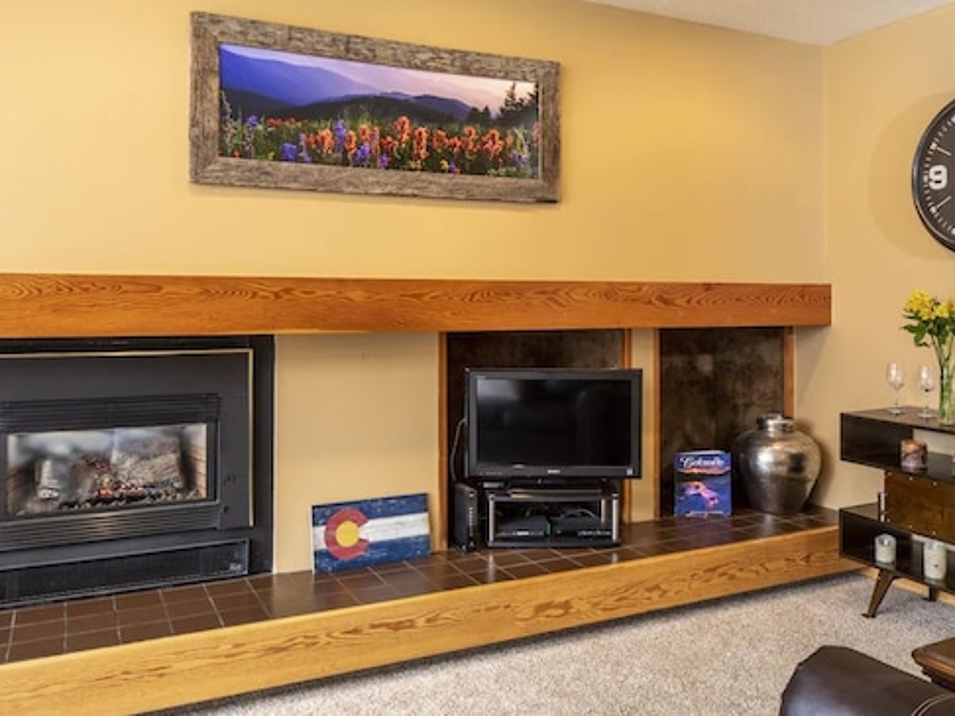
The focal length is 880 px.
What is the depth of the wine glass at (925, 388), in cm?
388.1
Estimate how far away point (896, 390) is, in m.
3.895
